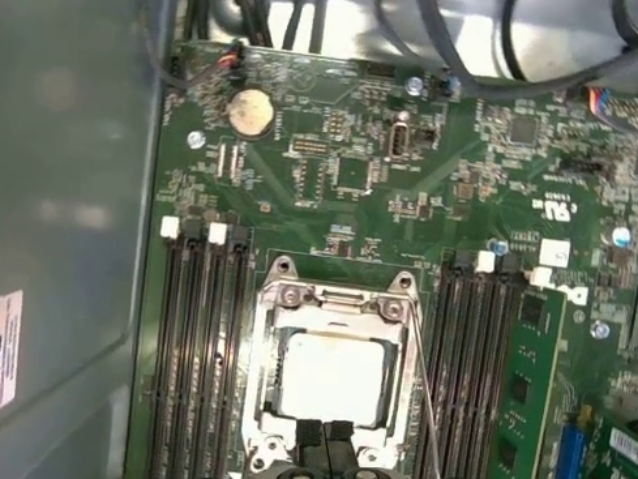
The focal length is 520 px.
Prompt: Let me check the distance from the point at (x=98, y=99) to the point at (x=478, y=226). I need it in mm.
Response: 167 mm

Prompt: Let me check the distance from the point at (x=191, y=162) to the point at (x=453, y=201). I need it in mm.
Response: 121 mm

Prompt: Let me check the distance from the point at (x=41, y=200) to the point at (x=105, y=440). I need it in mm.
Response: 133 mm

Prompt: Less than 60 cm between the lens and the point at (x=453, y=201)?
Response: yep

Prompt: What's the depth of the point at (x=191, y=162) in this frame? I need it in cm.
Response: 23.3 cm

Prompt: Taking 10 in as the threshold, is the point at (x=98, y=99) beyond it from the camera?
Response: nope

